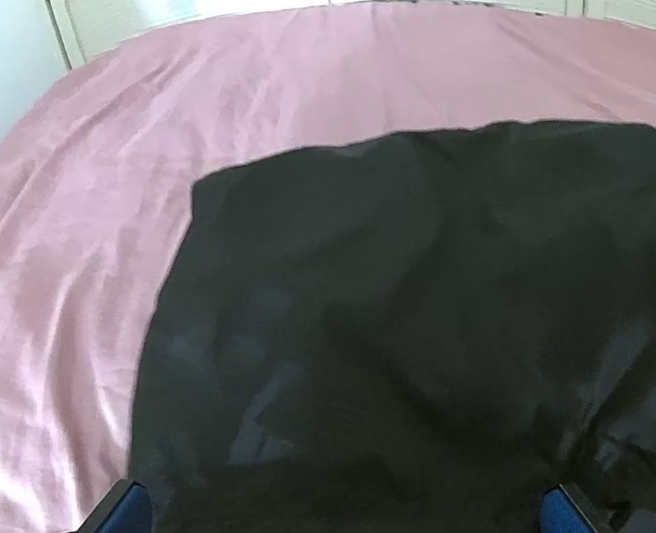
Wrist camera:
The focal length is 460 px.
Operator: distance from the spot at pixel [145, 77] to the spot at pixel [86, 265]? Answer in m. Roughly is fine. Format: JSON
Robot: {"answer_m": 0.52}
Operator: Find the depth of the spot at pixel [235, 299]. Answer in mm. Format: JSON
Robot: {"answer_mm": 179}
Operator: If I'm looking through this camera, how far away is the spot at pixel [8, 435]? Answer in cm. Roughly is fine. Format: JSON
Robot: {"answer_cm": 22}
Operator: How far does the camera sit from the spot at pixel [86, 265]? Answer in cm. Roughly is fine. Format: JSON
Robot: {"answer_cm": 34}
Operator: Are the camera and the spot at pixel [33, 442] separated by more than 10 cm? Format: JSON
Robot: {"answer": true}
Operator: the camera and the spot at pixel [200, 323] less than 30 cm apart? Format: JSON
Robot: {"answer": true}
